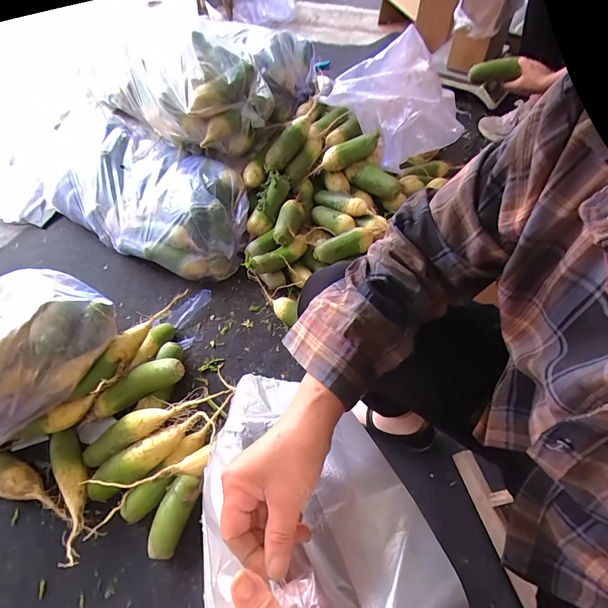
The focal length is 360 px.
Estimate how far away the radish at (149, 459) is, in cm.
63.5
